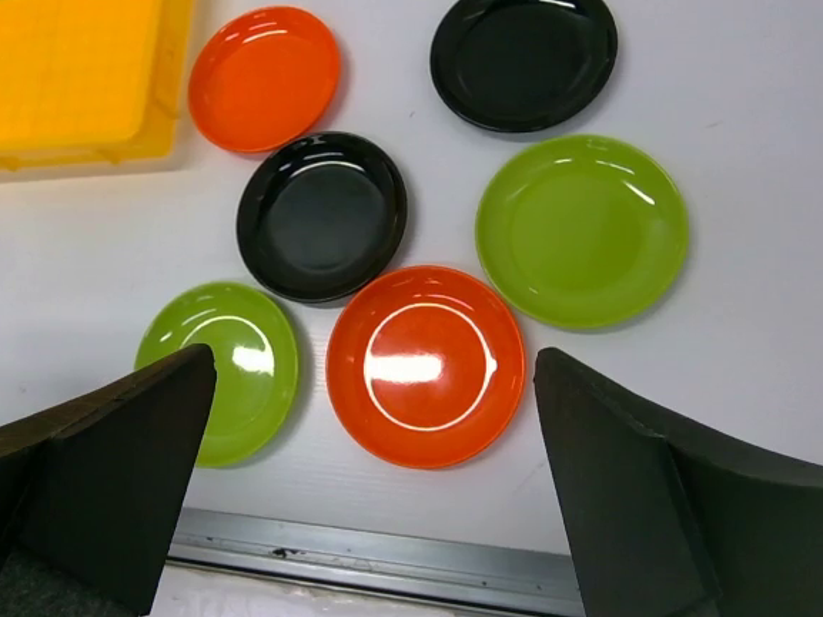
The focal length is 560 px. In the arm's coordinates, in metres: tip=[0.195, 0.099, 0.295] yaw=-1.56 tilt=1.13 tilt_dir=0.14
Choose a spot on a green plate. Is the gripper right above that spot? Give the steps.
Green plate: pixel (582, 221)
Going straight down, the gripper lands at: (486, 402)
Gap right in the picture: about 0.077 m
Gap up in the picture: about 0.134 m
Picture right, in the arm's axes = (cos(yaw), sin(yaw)) = (cos(-1.56), sin(-1.56)) = (0.011, -1.000)
Picture up, in the arm's axes = (-sin(yaw), cos(yaw)) = (1.000, 0.011)
Move = gap right * picture right + gap up * picture up = 0.077 * (0.011, -1.000) + 0.134 * (1.000, 0.011) = (0.135, -0.076) m
Goal = tip + move = (0.195, 0.099) + (0.135, -0.076) = (0.330, 0.023) m
Distance to move = sqrt(0.135^2 + (-0.076)^2) = 0.155 m
Lined up (within 0.02 m)? 0.155 >= 0.02, so no
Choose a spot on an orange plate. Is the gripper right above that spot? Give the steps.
Orange plate: pixel (427, 359)
Going straight down, the gripper lands at: (486, 402)
Gap right in the picture: about -0.045 m
Gap up in the picture: about 0.032 m
Picture right, in the arm's axes = (cos(yaw), sin(yaw)) = (cos(-1.56), sin(-1.56)) = (0.011, -1.000)
Picture up, in the arm's axes = (-sin(yaw), cos(yaw)) = (1.000, 0.011)
Move = gap right * picture right + gap up * picture up = -0.045 * (0.011, -1.000) + 0.032 * (1.000, 0.011) = (0.032, 0.045) m
Goal = tip + move = (0.195, 0.099) + (0.032, 0.045) = (0.227, 0.144) m
Distance to move = sqrt(0.032^2 + 0.045^2) = 0.055 m
Lined up (within 0.02 m)? 0.055 >= 0.02, so no
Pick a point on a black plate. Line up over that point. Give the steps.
Black plate: pixel (525, 50)
Going straight down, the gripper lands at: (486, 402)
Gap right in the picture: about 0.043 m
Gap up in the picture: about 0.291 m
Picture right, in the arm's axes = (cos(yaw), sin(yaw)) = (cos(-1.56), sin(-1.56)) = (0.011, -1.000)
Picture up, in the arm's axes = (-sin(yaw), cos(yaw)) = (1.000, 0.011)
Move = gap right * picture right + gap up * picture up = 0.043 * (0.011, -1.000) + 0.291 * (1.000, 0.011) = (0.291, -0.040) m
Goal = tip + move = (0.195, 0.099) + (0.291, -0.040) = (0.486, 0.059) m
Distance to move = sqrt(0.291^2 + (-0.040)^2) = 0.294 m
Lined up before the move (within 0.02 m)? 0.294 >= 0.02, so no
